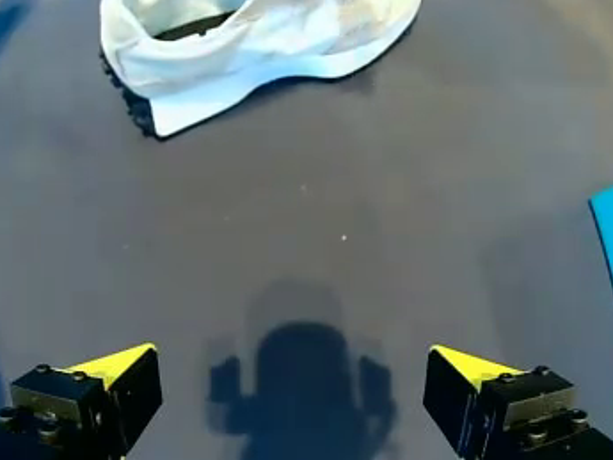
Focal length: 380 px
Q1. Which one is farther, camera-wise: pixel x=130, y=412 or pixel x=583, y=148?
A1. pixel x=583, y=148

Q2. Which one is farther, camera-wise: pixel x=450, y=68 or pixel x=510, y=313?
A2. pixel x=450, y=68

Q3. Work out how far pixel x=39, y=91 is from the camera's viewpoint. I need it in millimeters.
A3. 297

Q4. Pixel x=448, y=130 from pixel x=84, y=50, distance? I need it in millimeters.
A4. 367

